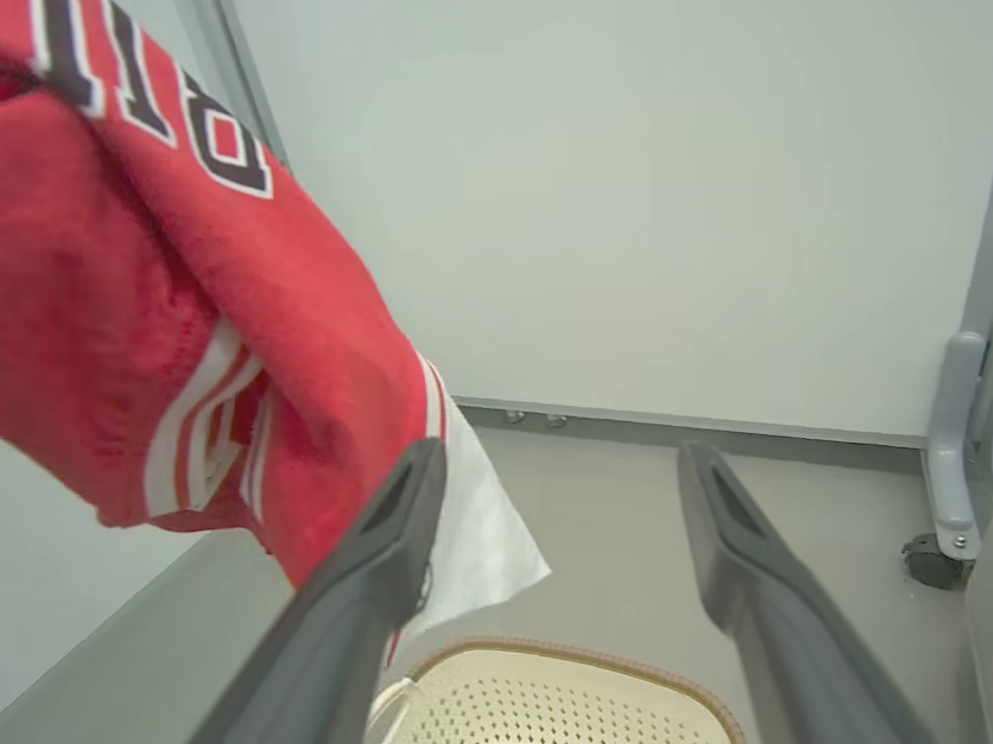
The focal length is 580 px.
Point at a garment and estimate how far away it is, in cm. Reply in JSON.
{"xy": [97, 272], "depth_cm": 11.7}
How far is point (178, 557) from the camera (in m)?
0.830
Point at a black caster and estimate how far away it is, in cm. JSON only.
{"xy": [933, 566], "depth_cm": 68.8}
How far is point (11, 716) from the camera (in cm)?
70.7
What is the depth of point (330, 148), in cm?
88.9
